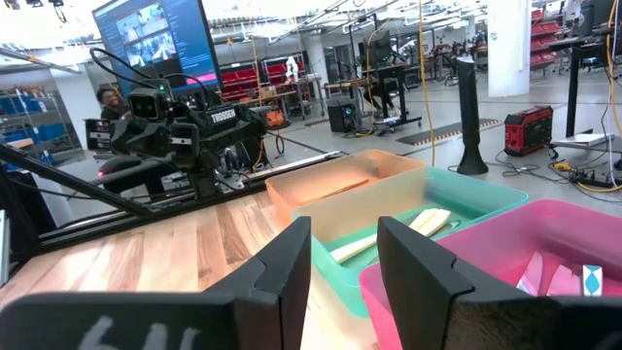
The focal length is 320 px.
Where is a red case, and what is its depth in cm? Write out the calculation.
Position in the image: (526, 126)
Opposite edges: (504, 130), (551, 131)
Span in pixels = √((551 - 504)² + (131 - 130)²) = 47 px
Actual span ≈ 46.9 cm
Distance from the camera = focal length × actual span / span in pixels = 320 × 46.9 / 47 = 319.3 cm
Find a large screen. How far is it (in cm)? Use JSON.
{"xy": [159, 39], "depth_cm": 134.1}
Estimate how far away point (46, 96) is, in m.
4.549
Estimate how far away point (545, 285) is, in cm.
31.3
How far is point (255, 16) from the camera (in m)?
5.186
